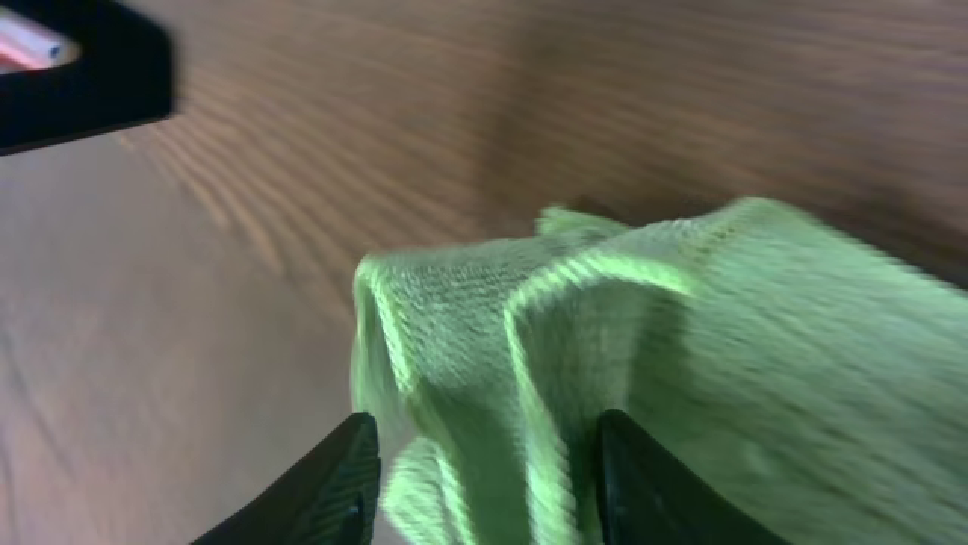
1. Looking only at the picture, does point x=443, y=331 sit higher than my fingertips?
yes
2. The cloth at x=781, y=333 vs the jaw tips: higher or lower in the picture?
higher
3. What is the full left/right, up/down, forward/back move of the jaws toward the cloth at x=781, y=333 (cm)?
7.2 cm to the right / 0.9 cm up / 2.9 cm forward
